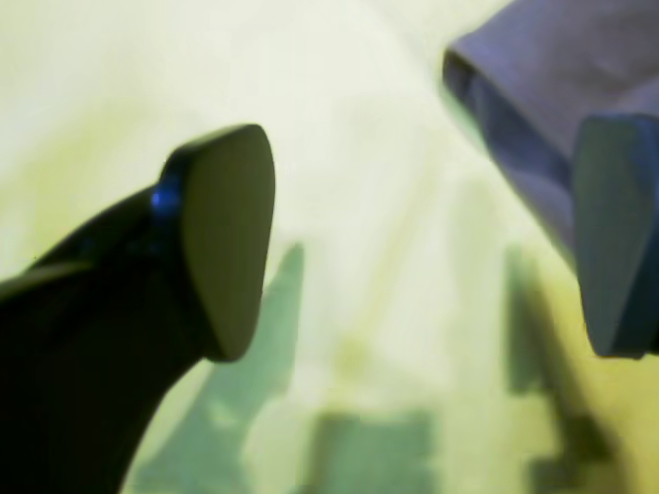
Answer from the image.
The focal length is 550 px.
Input: which one is more distant the point at 312,351 or the point at 393,65
Output: point at 393,65
Input: which one is more distant the point at 354,105 or the point at 550,482
Output: point at 354,105
Input: How far would I have to move to get from the point at 312,351 to the point at 354,105 in a straight line (inches)? No need to be exact.
Output: 3
Input: How far is the point at 370,69 from me, looking through this camera (inches)? No need to be exact.
Output: 8
Input: Looking at this photo, what's the depth of the point at 544,204 (inches)? No need to be exact.
Output: 7
Input: Find the distance between the point at 551,210 and the camera. In inches, please. No need to be exact.
Output: 7
